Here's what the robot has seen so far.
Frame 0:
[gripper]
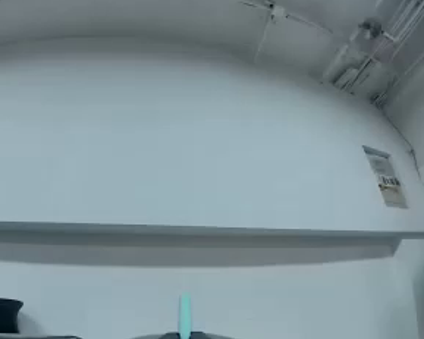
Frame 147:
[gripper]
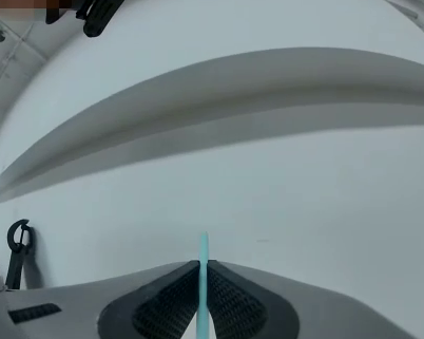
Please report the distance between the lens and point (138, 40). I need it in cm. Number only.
52.0
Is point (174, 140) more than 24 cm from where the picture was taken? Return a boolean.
True
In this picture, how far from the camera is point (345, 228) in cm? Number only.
33.3
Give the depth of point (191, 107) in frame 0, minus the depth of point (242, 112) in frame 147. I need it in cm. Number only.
91.9
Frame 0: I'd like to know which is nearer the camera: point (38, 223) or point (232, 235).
point (38, 223)
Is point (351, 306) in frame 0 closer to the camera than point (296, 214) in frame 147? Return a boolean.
False
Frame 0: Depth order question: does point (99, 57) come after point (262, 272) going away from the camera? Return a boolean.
True
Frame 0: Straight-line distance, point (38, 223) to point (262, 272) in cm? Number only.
115.0
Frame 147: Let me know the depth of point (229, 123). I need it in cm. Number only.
49.5
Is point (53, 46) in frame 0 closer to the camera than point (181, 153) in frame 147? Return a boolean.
False
